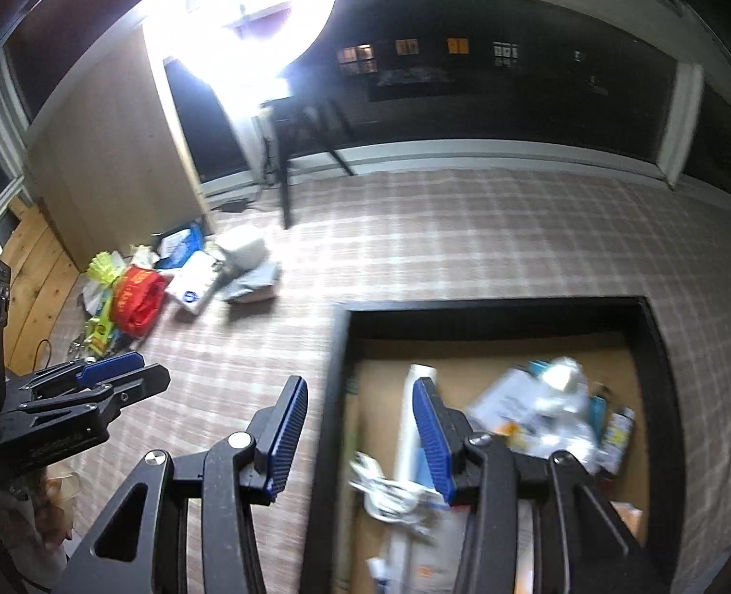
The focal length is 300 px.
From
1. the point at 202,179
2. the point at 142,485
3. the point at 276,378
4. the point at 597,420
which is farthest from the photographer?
the point at 202,179

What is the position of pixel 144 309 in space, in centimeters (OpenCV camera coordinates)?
(-30.5, 1.4, 32.6)

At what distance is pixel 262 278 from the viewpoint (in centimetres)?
32.0

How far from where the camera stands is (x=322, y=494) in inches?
6.60

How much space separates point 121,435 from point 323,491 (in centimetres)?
30.5

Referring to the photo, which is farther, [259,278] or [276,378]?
[259,278]

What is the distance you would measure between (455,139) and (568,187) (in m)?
0.212

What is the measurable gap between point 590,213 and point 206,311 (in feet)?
1.846

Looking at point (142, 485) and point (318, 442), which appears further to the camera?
point (318, 442)

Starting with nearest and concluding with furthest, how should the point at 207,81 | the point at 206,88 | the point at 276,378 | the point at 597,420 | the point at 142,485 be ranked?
the point at 142,485 < the point at 597,420 < the point at 276,378 < the point at 207,81 < the point at 206,88

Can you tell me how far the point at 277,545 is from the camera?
0.177 metres

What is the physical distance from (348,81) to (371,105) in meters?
0.059

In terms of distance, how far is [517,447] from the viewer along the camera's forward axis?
6.62 inches

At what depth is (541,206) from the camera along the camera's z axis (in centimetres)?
35.8

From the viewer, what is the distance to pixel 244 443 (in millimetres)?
73

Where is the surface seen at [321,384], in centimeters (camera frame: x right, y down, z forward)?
(-4.1, 8.1, 26.5)

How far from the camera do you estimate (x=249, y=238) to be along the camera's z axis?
0.354 meters

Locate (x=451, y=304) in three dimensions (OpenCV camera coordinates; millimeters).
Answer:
(71, 6, 240)

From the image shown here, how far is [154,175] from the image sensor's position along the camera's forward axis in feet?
1.220

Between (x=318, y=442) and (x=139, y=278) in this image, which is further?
(x=139, y=278)

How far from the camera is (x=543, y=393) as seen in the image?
18.1 centimetres

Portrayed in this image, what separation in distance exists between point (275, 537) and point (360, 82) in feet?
1.948

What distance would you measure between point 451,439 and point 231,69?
0.481 m
